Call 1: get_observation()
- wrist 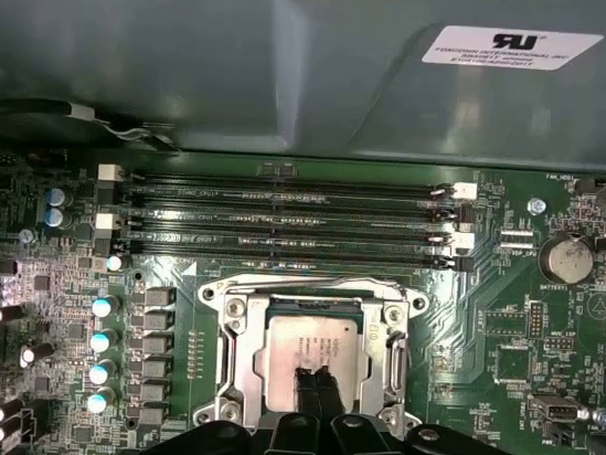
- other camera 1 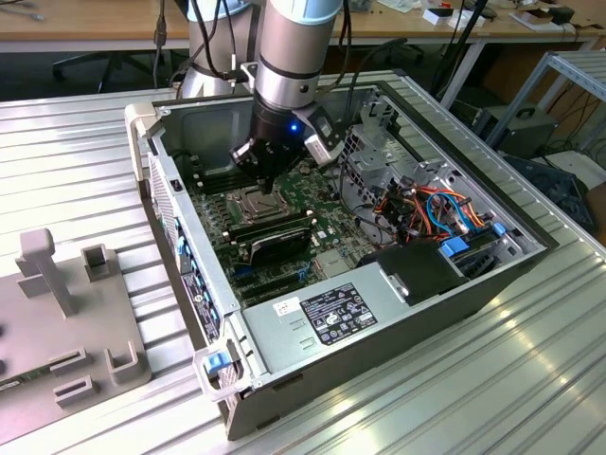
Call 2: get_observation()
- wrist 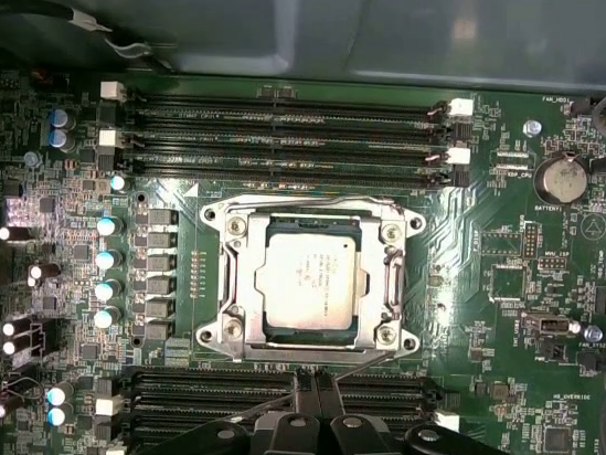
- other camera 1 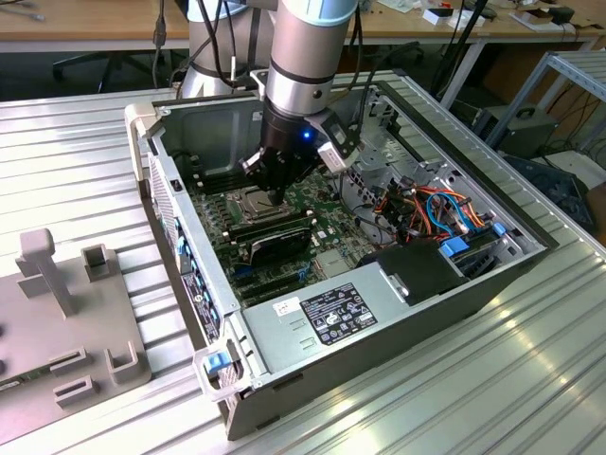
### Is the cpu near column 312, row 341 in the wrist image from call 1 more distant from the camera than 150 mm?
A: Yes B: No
A

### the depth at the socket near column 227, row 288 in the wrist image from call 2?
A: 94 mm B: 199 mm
B

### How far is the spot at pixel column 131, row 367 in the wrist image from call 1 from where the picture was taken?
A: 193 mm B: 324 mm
A

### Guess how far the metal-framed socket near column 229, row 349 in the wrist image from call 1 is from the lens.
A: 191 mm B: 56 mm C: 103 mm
A

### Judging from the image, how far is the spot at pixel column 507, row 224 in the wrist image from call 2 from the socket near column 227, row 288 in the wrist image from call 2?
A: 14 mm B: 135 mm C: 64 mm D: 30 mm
B

